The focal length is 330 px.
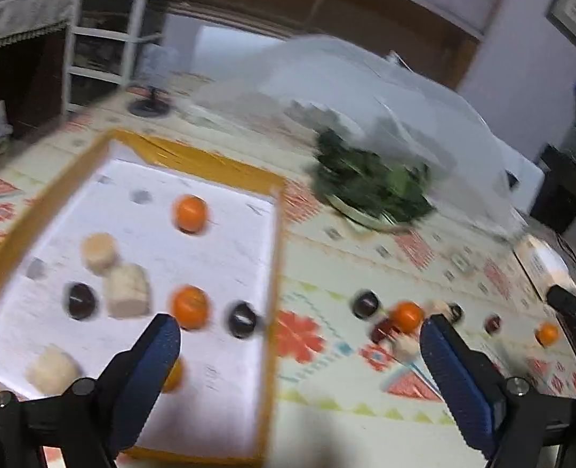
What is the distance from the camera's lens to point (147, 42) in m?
1.231

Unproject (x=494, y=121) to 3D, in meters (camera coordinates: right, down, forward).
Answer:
(1.080, -0.588, 1.402)

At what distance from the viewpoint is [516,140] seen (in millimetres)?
1439

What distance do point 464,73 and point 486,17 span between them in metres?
0.324

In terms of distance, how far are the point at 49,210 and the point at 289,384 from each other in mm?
271

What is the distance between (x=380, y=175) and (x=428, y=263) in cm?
14.3

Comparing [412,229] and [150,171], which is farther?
[412,229]

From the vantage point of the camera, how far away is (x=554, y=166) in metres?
1.318

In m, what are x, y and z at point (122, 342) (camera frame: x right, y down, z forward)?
(-0.126, 0.083, 0.217)

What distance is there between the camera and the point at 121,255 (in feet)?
0.907

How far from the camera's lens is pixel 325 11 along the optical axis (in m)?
1.308

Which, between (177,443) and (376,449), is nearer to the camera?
(177,443)

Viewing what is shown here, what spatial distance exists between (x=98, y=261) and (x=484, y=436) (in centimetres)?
27.1

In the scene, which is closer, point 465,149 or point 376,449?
point 376,449

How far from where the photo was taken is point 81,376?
183 millimetres

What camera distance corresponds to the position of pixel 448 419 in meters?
0.252

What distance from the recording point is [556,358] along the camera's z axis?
1.199 feet

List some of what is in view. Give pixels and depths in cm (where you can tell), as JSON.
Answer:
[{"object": "clear mesh food cover", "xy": [410, 94]}, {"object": "yellow-rimmed tray", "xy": [274, 270], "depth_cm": 30.6}]
